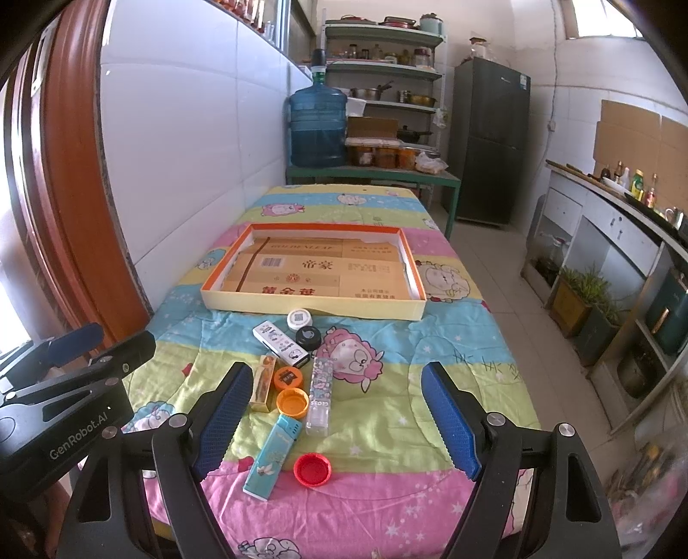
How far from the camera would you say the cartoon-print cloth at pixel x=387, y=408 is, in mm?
238 millimetres
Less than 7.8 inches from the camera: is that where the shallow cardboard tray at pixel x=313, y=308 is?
Nope
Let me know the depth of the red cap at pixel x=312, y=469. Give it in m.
0.186 metres
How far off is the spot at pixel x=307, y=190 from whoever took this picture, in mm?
828 millimetres
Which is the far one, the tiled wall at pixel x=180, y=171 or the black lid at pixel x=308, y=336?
The tiled wall
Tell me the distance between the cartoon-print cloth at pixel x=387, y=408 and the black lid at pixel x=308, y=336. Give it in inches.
4.7 inches
